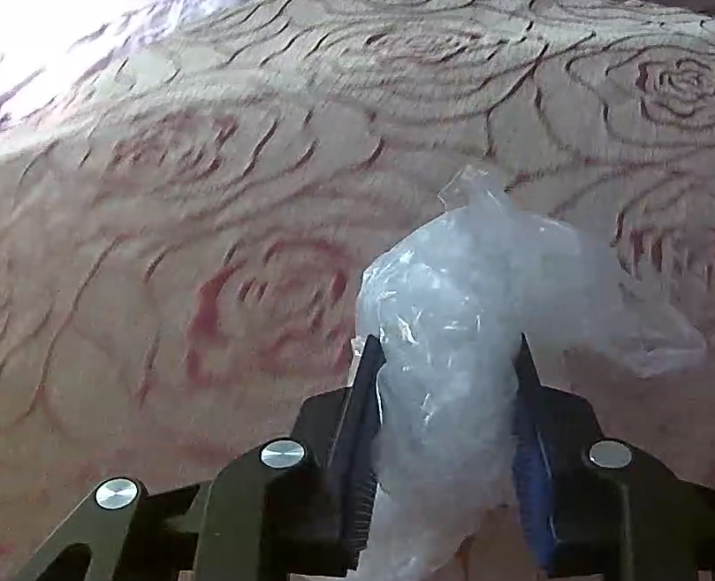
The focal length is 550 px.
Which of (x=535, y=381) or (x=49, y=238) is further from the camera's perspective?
(x=49, y=238)

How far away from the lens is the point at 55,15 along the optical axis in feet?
2.007

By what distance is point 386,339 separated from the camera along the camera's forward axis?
11.4 centimetres

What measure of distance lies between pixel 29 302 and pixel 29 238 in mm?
33

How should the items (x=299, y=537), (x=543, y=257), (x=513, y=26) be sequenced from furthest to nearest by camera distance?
(x=513, y=26), (x=543, y=257), (x=299, y=537)

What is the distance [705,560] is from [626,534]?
0.69 inches

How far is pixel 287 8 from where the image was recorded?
0.310m

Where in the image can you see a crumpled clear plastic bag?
[467, 305]

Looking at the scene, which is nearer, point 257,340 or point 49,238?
point 257,340

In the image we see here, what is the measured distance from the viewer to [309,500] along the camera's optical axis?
78 millimetres

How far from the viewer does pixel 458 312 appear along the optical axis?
0.109 m

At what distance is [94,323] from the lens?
0.612 feet

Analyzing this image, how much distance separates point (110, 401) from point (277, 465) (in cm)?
11.6

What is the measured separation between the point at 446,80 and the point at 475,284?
164mm

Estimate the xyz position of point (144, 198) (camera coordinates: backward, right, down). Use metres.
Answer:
(-0.214, -0.090, -0.036)

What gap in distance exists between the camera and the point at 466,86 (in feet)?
0.785

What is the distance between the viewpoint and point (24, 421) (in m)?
0.168

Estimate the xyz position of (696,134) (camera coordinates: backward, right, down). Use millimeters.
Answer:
(-216, 161, -72)

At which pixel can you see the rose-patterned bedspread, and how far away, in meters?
(176,181), 0.218 meters
